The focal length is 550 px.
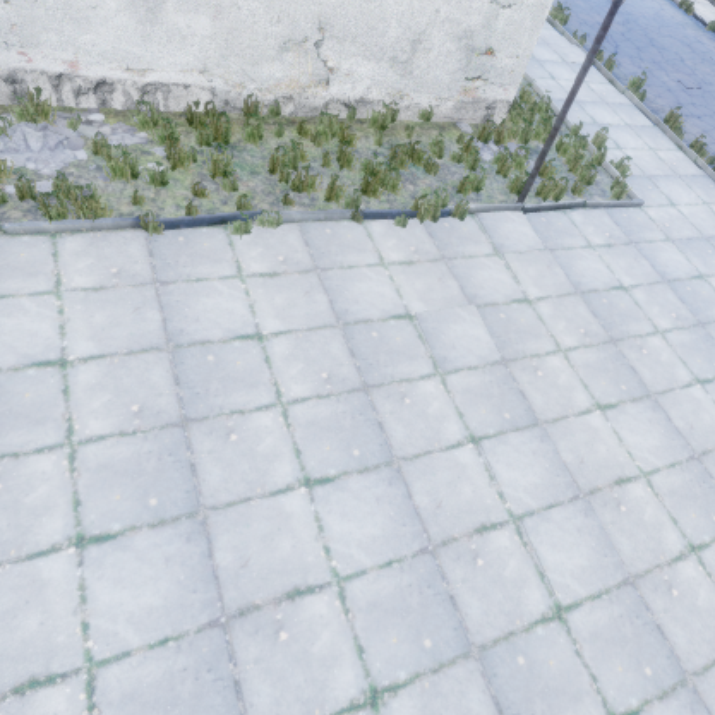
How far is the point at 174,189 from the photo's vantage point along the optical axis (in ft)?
26.6

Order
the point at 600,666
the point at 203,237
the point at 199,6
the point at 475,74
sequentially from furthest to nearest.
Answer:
the point at 475,74 > the point at 199,6 > the point at 203,237 > the point at 600,666

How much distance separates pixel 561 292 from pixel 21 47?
8.31m

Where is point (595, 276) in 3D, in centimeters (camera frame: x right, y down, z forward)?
(400, -134, 874)

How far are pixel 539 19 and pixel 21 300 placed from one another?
9490mm

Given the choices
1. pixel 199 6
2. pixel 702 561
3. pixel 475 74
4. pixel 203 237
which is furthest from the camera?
pixel 475 74

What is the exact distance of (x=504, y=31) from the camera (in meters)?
9.76

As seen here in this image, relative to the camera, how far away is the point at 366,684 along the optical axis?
4.63m

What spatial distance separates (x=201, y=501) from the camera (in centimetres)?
540

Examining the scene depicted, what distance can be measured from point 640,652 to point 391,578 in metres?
2.59

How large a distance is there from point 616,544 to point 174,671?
452 cm

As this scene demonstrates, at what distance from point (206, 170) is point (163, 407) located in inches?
163

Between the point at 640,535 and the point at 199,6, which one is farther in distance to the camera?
the point at 199,6

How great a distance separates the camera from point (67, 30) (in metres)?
8.02

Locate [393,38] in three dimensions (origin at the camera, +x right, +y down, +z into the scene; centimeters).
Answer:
(66, -538, 931)

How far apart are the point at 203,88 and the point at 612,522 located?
873cm

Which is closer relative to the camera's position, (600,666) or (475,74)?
(600,666)

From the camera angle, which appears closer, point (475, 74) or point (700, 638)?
point (700, 638)

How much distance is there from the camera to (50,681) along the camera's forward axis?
438 centimetres

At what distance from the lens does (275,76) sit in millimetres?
9280

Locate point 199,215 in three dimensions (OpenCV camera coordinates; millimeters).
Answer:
(-2046, -1895, 7658)

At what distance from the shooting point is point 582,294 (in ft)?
27.5

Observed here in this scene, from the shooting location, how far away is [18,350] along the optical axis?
20.0ft
